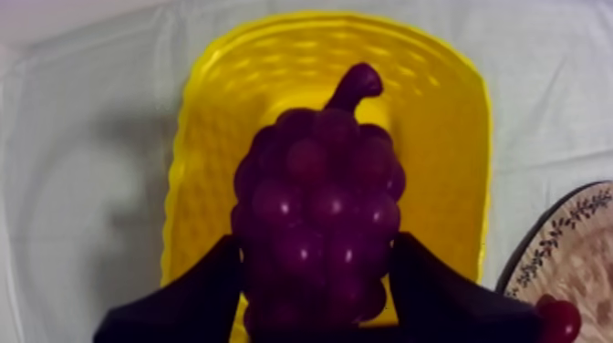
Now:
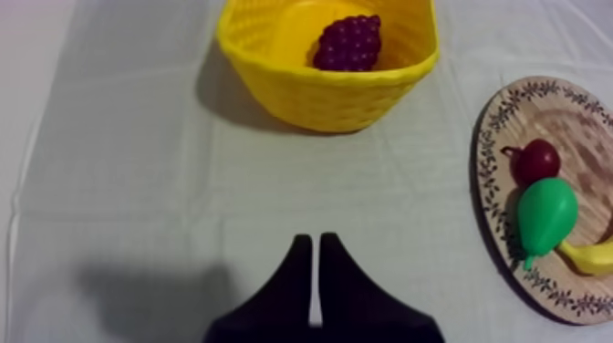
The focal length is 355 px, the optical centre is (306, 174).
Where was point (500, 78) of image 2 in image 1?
[546, 196]
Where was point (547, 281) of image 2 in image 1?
out of view
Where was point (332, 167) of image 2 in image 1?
out of view
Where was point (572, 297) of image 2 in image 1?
out of view
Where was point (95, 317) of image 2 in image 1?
out of view
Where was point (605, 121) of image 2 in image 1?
out of view
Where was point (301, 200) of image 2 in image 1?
out of view
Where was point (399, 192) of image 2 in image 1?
out of view
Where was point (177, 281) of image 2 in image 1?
out of view
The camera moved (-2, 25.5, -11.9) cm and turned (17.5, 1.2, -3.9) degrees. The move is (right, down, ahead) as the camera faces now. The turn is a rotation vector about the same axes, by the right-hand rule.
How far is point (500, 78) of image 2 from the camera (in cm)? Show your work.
Match in image 1: (546, 196)
Lens distortion: too large to triangulate
Depth ~ 40.4 cm
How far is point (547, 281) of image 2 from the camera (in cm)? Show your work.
Match in image 1: out of view, so can't triangulate
Depth ~ 29.2 cm
